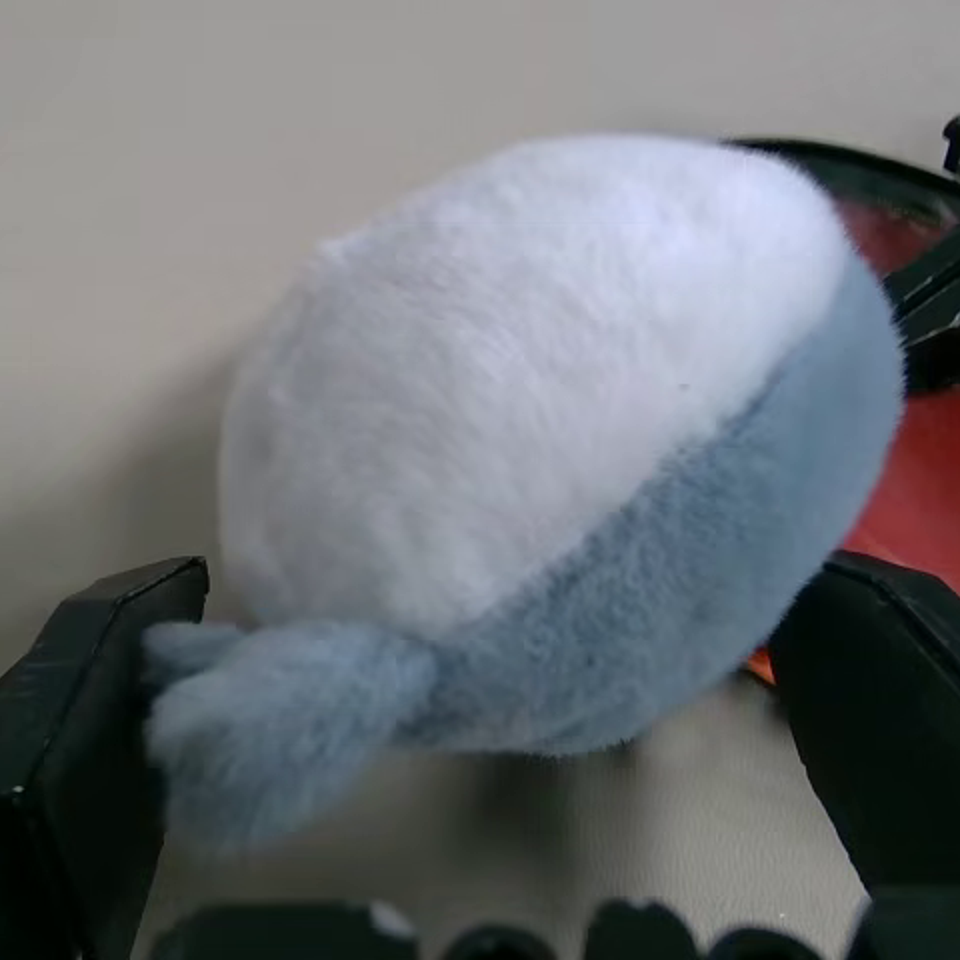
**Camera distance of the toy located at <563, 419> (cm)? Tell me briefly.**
The range from the camera to the toy located at <563, 419> is 7 centimeters.

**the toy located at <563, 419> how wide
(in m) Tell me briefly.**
The real-world width of the toy located at <563, 419> is close to 0.07 meters.

